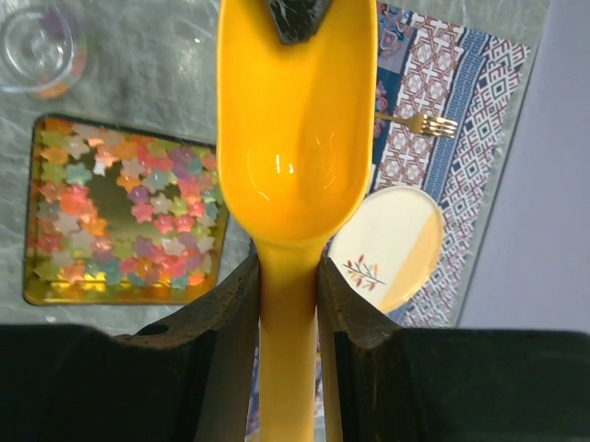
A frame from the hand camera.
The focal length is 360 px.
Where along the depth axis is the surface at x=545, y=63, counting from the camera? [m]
0.55 m
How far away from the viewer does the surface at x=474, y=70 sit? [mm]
506 mm
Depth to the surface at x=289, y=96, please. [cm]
14 cm
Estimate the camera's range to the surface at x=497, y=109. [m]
0.55 m
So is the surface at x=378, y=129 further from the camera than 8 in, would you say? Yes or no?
yes
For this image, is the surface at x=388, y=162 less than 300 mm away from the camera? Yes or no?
no
